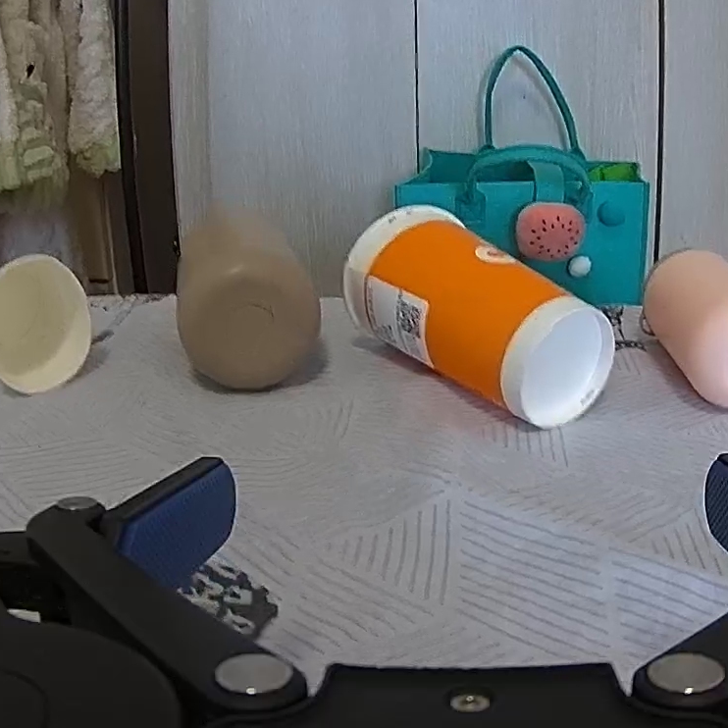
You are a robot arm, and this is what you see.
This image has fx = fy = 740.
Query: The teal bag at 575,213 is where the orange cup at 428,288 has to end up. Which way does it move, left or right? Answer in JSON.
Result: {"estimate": "right"}
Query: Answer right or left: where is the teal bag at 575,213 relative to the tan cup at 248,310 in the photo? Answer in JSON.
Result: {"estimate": "right"}
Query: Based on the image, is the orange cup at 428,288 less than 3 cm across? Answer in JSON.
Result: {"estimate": false}
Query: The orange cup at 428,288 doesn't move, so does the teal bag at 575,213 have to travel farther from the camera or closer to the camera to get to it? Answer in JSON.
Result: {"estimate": "closer"}
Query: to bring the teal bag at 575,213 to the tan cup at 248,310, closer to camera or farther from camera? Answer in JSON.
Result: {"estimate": "closer"}
